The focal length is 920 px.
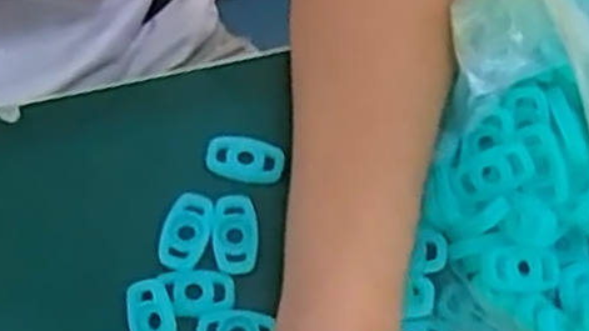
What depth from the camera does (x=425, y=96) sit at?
0.351 meters

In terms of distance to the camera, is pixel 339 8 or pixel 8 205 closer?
pixel 339 8

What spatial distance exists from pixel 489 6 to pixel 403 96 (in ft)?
0.155

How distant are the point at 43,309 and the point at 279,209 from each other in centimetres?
14.0

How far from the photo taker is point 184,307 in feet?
1.174

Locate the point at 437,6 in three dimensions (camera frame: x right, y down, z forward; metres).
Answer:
(0.055, -0.061, 0.358)

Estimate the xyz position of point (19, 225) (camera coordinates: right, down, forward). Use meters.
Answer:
(-0.136, 0.030, 0.449)

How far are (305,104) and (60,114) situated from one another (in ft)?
0.527

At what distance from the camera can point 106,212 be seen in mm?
466

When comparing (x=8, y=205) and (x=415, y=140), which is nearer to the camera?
(x=415, y=140)

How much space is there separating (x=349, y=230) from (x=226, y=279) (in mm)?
76

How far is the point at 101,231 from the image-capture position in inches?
18.27

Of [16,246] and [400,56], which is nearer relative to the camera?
[400,56]

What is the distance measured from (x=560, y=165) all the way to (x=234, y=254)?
5.17 inches

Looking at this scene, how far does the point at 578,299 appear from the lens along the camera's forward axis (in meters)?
0.356

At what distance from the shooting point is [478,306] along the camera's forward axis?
35.8 cm

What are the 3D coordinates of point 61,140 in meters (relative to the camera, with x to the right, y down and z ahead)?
(-0.118, -0.013, 0.463)

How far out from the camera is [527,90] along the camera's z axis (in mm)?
368

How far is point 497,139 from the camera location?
367mm

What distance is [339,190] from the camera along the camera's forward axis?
0.321m

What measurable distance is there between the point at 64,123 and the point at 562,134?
244 millimetres
